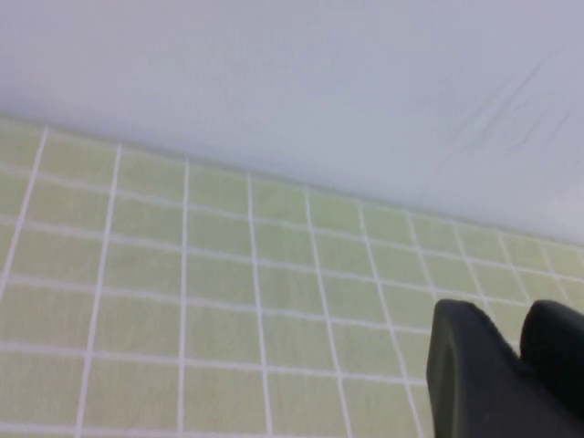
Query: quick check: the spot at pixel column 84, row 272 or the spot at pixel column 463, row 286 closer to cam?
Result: The spot at pixel column 84, row 272
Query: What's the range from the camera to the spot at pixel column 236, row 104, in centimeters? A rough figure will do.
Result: About 40 cm
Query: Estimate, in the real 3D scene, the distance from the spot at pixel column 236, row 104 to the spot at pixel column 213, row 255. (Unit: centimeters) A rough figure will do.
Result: About 11 cm
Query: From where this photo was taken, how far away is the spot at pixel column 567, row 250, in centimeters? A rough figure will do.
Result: About 54 cm
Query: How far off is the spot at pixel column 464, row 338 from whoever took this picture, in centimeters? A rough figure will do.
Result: About 9 cm
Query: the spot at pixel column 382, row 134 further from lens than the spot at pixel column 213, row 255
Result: Yes
